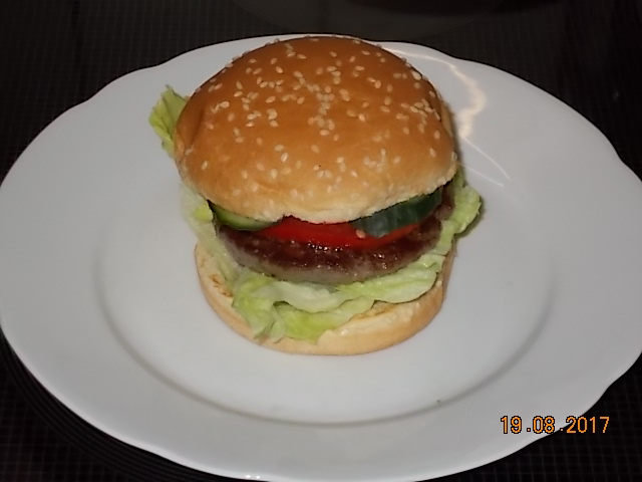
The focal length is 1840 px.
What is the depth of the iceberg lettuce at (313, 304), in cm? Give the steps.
Endpoints: (149, 121), (478, 215)
True span ≈ 13.3 cm
Span in the image = √((478 − 149)² + (215 − 121)²) = 342 px
Distance from the camera = focal length × true span / span in the image = 1840 × 13.3 / 342 = 71.6 cm
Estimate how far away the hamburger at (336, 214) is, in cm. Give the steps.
Endpoints: (184, 193), (479, 196)
True span ≈ 11.3 cm
Span in the image = √((479 − 184)² + (196 − 193)²) = 295 px
Distance from the camera = focal length × true span / span in the image = 1840 × 11.3 / 295 = 70.5 cm
